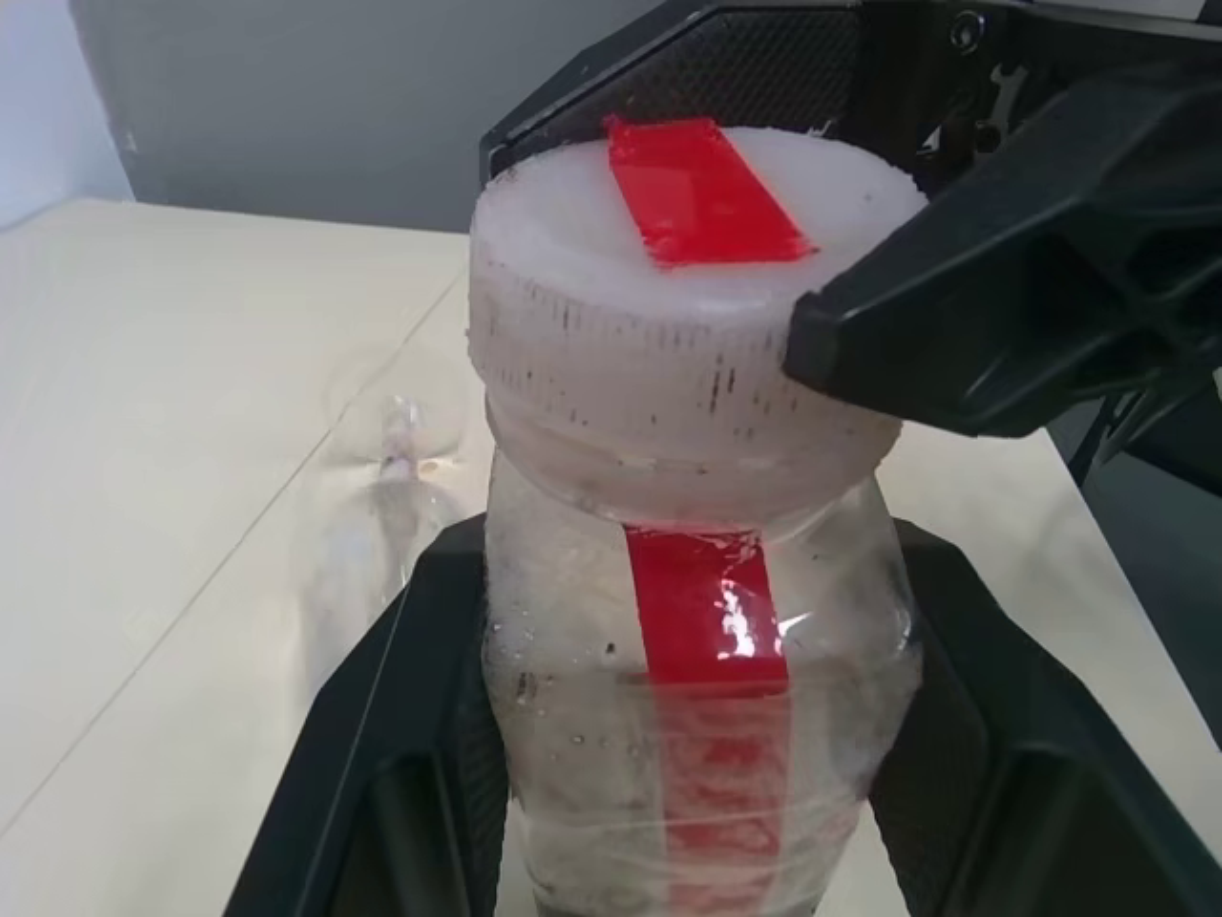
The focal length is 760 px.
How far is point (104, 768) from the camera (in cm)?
24.3
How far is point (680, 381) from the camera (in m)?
0.054
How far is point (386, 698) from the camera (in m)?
0.060
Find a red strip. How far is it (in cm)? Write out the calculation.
Pixel: (718, 673)
Opposite edges: (658, 725), (787, 709)
Size in pixels = sqrt((787 - 658)**2 + (725 - 709)**2) = 130 px
Physical size ~ 1.0 cm
Depth = focal length * physical size / size in pixels = 760 * 1.0 / 130 = 5.8 cm
